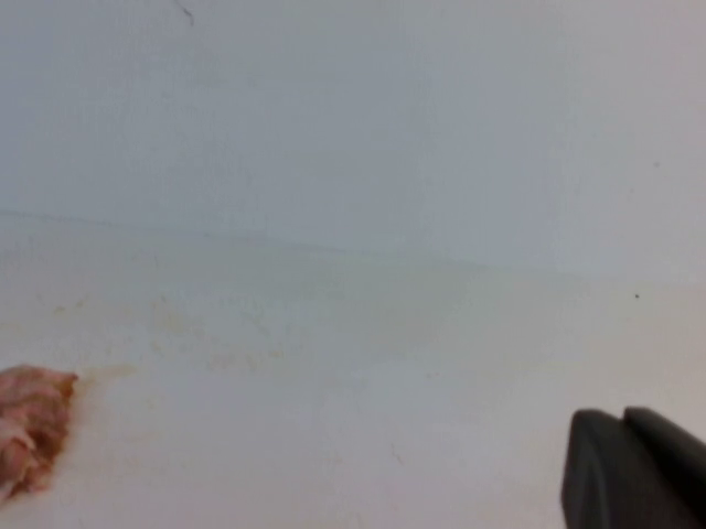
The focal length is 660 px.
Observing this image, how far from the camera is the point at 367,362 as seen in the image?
45.9cm

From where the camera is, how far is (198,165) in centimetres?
60.1

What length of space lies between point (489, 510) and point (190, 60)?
0.418 meters

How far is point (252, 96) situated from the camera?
56.6 centimetres

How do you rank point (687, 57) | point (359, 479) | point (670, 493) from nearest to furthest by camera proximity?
point (670, 493) → point (359, 479) → point (687, 57)

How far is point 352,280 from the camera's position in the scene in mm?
537

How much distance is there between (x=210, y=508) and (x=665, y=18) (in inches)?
17.86

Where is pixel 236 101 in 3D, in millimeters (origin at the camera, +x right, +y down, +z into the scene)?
(-91, -146, 570)

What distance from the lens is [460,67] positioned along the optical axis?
0.529 m

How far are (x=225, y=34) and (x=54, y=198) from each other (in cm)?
23.9

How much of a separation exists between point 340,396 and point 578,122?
0.290m

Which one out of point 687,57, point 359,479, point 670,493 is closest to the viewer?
point 670,493

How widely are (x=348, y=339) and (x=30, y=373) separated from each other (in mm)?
210

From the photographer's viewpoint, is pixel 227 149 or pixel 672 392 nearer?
pixel 672 392

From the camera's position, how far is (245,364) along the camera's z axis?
45.4cm

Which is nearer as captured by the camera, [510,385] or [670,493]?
[670,493]

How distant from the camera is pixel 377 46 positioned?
1.744 ft

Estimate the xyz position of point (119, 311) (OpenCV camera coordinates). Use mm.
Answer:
(-168, 29, 501)

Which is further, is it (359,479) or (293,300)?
(293,300)

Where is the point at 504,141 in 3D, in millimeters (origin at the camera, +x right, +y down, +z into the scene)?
(131, -107, 547)

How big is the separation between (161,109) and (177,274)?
15.2 cm

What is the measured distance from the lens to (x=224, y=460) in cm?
38.7

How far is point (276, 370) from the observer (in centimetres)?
44.9
